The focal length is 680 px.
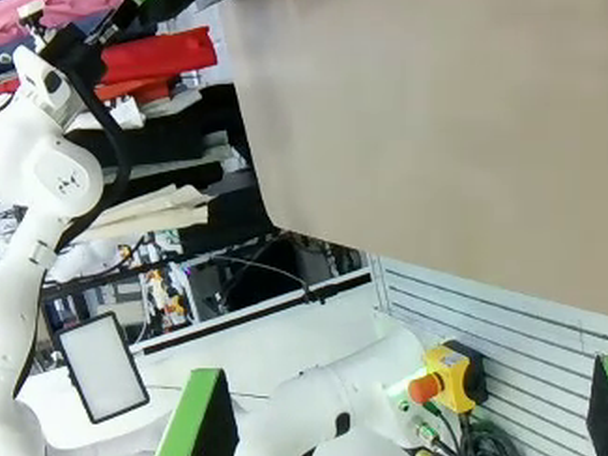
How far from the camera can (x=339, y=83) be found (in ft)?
2.53

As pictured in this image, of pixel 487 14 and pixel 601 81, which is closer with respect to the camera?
pixel 601 81

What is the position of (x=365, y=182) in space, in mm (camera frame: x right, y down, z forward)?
(71, -53, 786)

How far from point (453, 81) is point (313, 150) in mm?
358

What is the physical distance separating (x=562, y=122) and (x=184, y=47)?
1.87m

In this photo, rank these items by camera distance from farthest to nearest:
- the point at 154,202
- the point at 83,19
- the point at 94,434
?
1. the point at 154,202
2. the point at 83,19
3. the point at 94,434

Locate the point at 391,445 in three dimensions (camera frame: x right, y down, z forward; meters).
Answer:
(0.163, 0.429, 1.281)

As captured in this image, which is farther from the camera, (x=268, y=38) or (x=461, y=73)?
(x=268, y=38)

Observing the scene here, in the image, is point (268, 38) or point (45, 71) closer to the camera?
point (45, 71)

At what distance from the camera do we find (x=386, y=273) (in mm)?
1145

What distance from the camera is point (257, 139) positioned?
1112 mm

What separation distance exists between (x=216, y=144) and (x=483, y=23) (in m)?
1.78

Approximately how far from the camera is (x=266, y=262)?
12.299 feet

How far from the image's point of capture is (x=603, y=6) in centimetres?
38.7

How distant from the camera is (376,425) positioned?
3.415ft

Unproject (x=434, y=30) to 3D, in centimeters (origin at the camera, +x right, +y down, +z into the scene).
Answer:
(11.3, -17.3, 57.0)

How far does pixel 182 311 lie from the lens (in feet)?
11.26

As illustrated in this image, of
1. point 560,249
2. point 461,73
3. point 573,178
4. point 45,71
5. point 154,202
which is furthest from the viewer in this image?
point 154,202

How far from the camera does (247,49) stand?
1032mm

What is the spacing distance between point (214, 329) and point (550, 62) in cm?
102.1

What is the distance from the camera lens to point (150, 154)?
7.008 feet

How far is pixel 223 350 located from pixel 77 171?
1.974 feet

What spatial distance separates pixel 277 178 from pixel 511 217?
57.4cm
